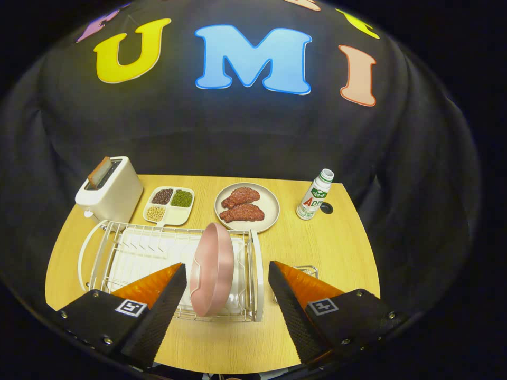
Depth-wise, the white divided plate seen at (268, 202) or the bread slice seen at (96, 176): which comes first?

The bread slice.

